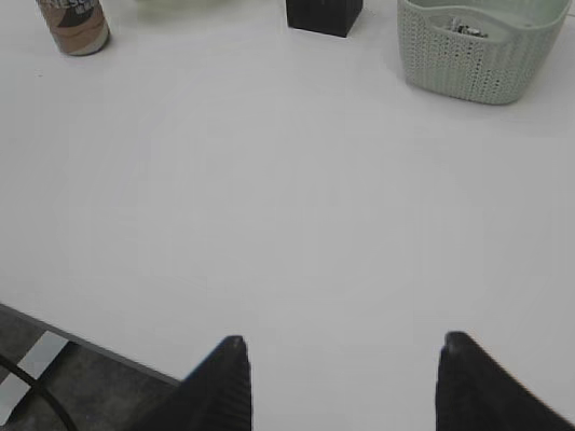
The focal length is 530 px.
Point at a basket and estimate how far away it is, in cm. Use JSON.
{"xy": [475, 60], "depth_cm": 48.6}
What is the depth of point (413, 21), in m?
0.48
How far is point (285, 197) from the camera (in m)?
0.45
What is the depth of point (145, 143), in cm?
49.5
